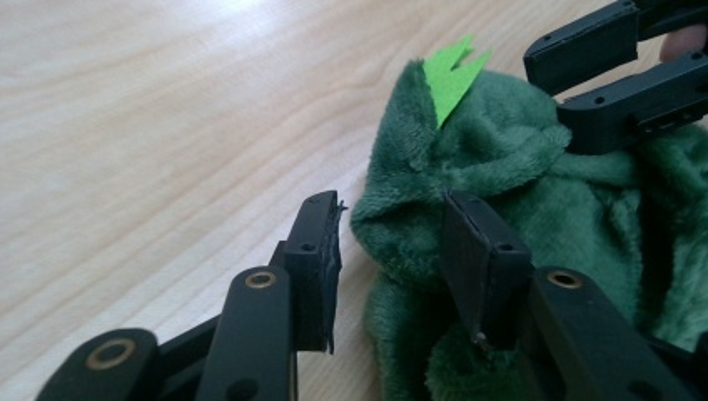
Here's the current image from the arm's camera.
By my estimate, the bright green felt crest at (451,76) is 12.9 cm from the camera.
Point (378,308) sits 12.4 cm from the camera.
From where the picture was taken, the cloth at (516,182) is about 10.6 cm away.
Of the two, point (139,366) and point (403,298), the farther is point (403,298).
The distance of the cloth at (516,182) from the bright green felt crest at (451,76) is about 4.7 cm.
As the crow flies, point (374,303) to point (326,39) is 15.9 cm.
